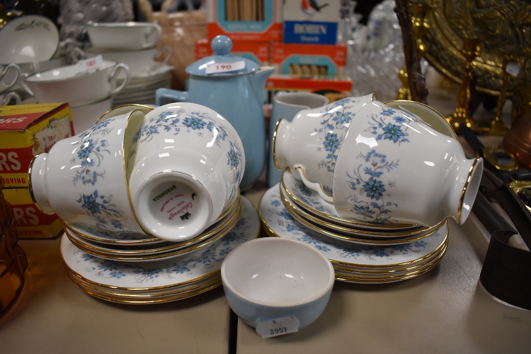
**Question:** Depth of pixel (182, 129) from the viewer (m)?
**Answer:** It's about 0.293 metres away.

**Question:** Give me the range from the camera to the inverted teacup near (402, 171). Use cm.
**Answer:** I'd estimate 29.0 centimetres.

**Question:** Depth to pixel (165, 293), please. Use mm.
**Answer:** 294 millimetres from the camera.

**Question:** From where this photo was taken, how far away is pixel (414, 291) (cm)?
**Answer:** 31.8 centimetres, roughly.

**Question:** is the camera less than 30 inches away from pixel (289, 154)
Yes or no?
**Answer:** Yes

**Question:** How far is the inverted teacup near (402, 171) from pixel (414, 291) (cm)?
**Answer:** Approximately 7.7 centimetres.

